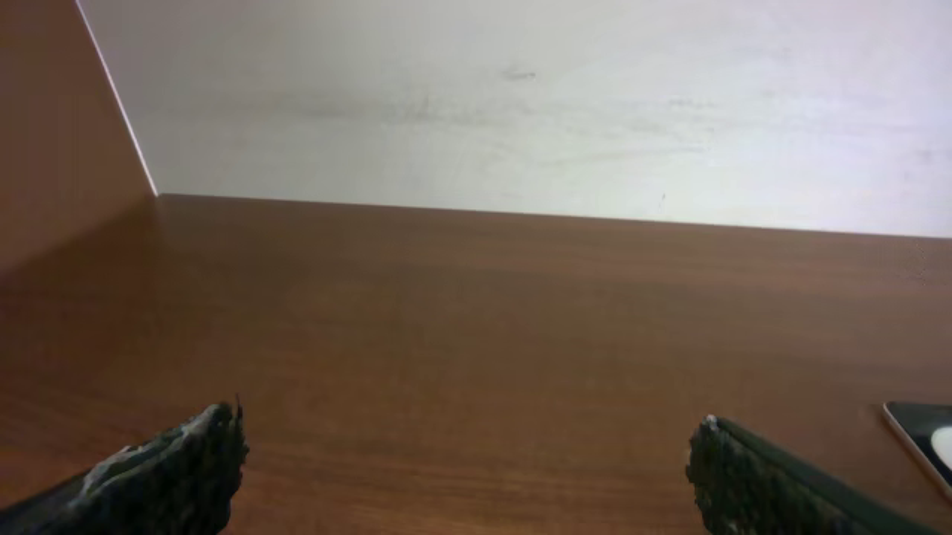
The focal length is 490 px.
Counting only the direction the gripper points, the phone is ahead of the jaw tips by 171 mm.
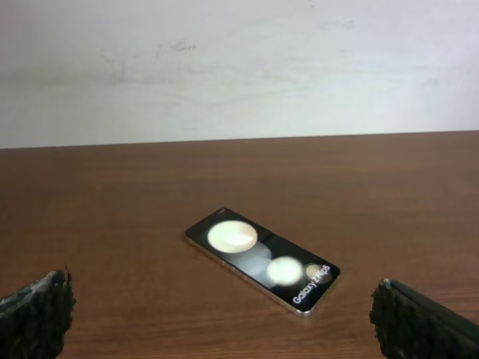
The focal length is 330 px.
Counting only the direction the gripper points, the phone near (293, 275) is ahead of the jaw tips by 175 mm.
